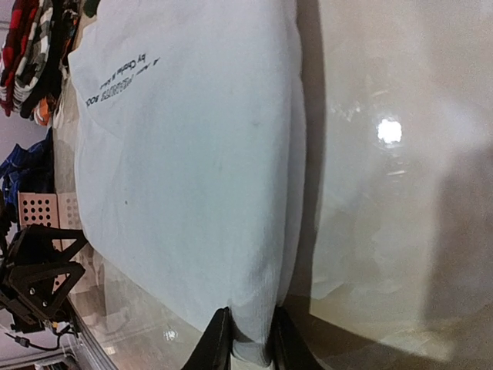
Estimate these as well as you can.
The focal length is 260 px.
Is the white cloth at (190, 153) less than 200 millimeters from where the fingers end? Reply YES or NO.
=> YES
